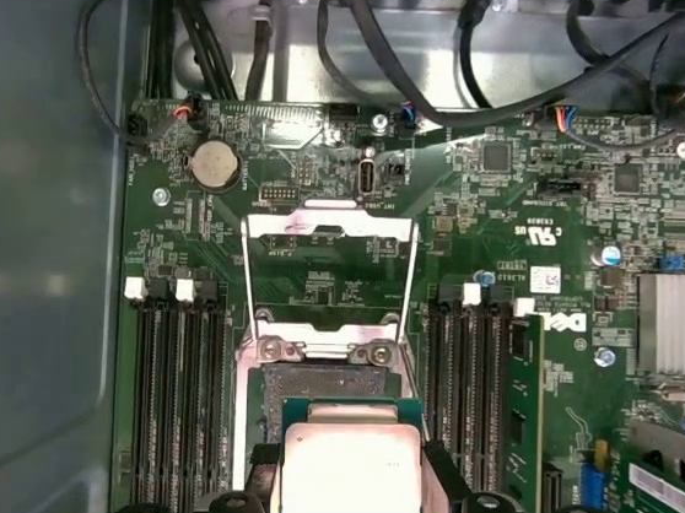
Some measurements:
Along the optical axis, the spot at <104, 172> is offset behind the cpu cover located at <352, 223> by 1.1 inches.
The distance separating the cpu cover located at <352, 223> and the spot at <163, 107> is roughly 4.3 inches.
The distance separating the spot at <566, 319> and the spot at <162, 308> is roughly 6.8 inches.
